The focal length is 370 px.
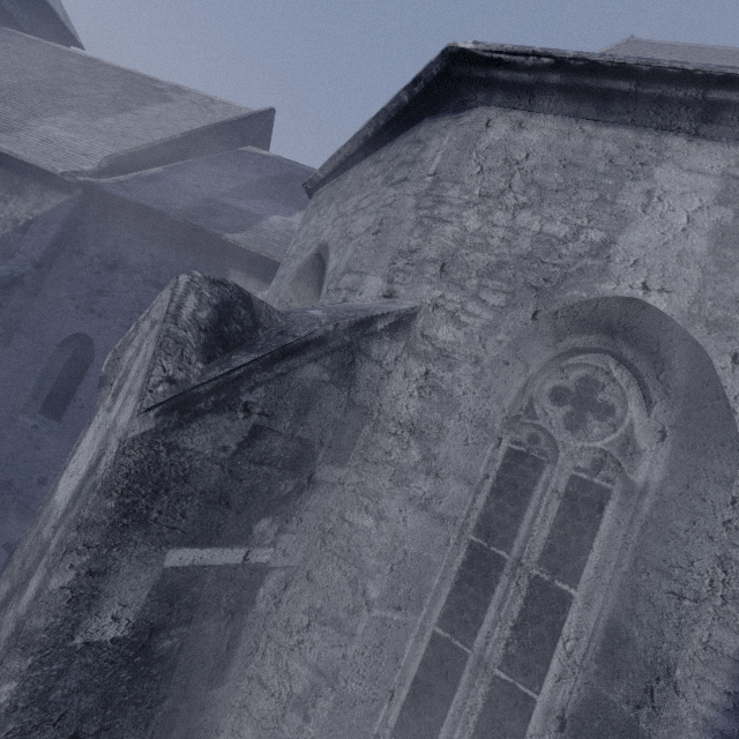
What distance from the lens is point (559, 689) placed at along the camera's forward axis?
198 cm

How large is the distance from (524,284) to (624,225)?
66cm

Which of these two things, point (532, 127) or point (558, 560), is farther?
point (532, 127)

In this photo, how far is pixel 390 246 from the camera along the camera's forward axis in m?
2.65

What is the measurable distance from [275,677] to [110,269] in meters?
9.06

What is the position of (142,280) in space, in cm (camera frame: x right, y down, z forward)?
(-502, -198, 817)

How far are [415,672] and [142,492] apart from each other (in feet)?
6.29

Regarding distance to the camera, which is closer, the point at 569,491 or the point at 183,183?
the point at 569,491

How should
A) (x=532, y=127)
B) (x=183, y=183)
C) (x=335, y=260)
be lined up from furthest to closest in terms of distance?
(x=183, y=183) → (x=335, y=260) → (x=532, y=127)

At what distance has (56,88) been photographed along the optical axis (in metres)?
11.5

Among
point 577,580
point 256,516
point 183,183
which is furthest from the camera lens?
point 183,183

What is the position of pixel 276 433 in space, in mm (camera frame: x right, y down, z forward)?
(-458, 316, 1822)

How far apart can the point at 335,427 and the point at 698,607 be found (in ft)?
6.34

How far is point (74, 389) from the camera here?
810cm

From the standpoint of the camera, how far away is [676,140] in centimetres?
226

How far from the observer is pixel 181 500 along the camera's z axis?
5.16 feet

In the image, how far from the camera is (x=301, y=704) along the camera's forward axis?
204cm

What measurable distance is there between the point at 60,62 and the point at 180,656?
64.4 feet

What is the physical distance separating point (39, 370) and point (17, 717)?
900 cm

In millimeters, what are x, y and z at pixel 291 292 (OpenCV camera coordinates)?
(-845, -833, 4008)

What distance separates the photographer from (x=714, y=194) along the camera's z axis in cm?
213

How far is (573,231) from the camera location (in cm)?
228

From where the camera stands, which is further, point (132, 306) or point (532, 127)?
point (132, 306)
